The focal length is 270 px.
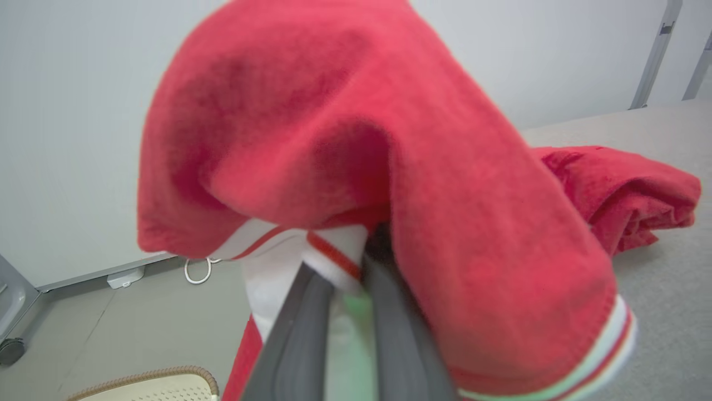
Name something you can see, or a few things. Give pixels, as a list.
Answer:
- garment (361, 138)

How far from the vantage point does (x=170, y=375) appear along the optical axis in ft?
1.342

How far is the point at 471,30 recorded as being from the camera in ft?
2.263

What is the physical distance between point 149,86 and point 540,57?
1.026m

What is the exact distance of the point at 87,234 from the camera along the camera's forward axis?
69.1cm

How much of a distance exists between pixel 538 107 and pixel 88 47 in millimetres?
1182

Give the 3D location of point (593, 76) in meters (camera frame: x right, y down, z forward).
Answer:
(0.789, -0.399, 0.856)

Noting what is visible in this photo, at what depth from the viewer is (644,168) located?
0.572 ft

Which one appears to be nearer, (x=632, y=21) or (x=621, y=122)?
(x=621, y=122)

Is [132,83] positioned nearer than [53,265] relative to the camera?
Yes

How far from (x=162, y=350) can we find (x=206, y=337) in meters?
0.102

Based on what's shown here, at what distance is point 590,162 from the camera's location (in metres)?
0.198

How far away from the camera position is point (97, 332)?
667mm

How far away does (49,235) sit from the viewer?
2.173 ft

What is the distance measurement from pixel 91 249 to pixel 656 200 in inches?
42.45

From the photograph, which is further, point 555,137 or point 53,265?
point 53,265

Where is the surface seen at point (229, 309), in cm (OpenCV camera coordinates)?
(-31.9, 28.6, 69.1)

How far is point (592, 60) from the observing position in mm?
823
